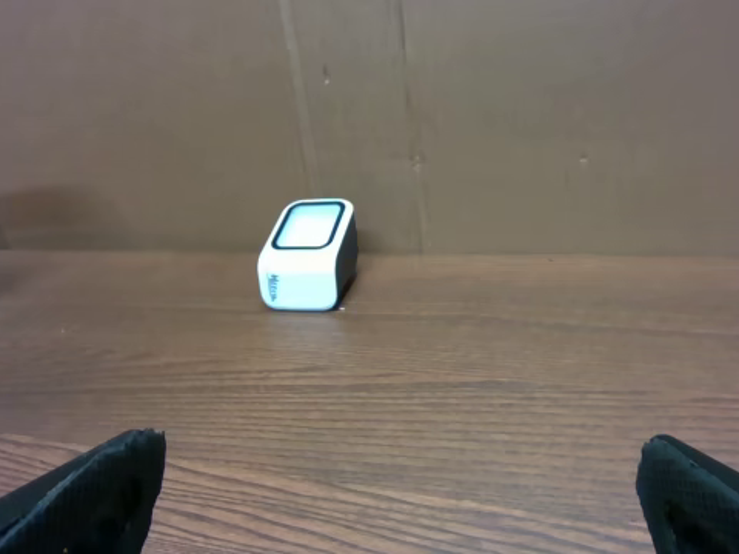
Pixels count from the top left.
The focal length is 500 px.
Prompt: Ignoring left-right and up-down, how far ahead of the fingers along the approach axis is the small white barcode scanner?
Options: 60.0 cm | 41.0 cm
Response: 41.0 cm

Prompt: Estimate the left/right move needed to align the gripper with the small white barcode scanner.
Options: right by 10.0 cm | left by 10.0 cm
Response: left by 10.0 cm

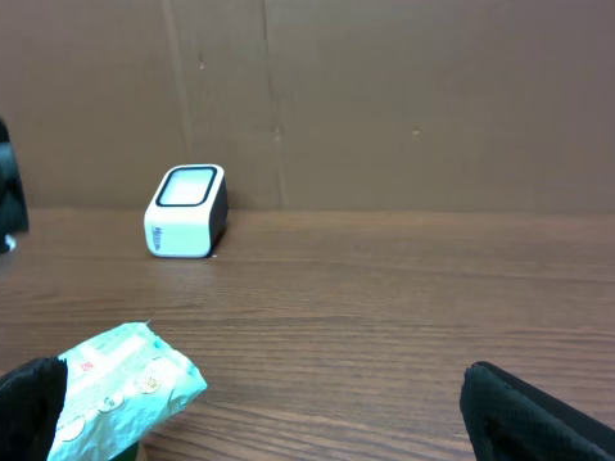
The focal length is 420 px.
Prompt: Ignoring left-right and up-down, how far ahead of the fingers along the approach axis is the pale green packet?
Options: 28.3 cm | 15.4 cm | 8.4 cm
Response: 8.4 cm

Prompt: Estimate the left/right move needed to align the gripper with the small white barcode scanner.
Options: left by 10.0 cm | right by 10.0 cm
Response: left by 10.0 cm

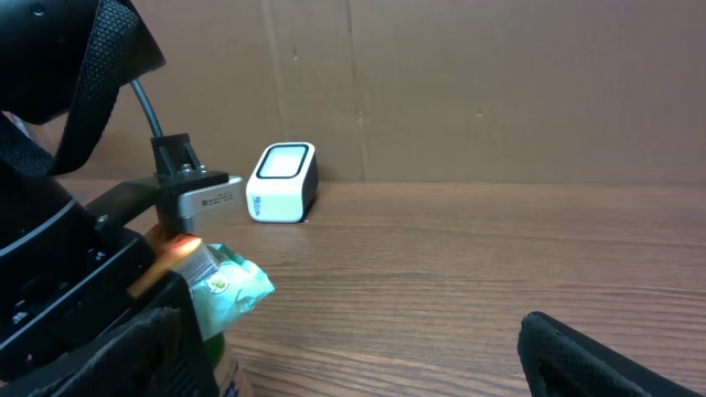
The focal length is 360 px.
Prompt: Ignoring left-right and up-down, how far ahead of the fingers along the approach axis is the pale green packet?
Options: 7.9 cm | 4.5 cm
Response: 7.9 cm

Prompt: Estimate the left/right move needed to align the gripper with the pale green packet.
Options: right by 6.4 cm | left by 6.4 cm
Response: left by 6.4 cm

